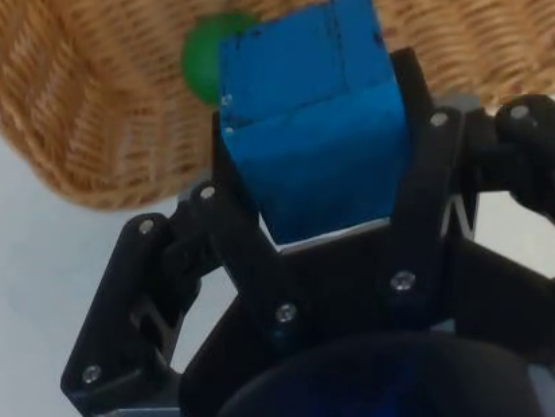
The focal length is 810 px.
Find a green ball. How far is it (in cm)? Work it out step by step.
Pixel: (199, 61)
Endpoints: (191, 90), (231, 12)
Apparent span = sqrt((231 - 191)^2 + (90 - 12)^2) = 88 px
Actual span: about 4.0 cm
Distance from the camera = focal length * actual span / apparent span = 810 * 4.0 / 88 = 36.8 cm
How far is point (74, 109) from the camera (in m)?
0.402
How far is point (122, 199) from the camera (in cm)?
39.8
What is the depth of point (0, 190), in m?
0.473
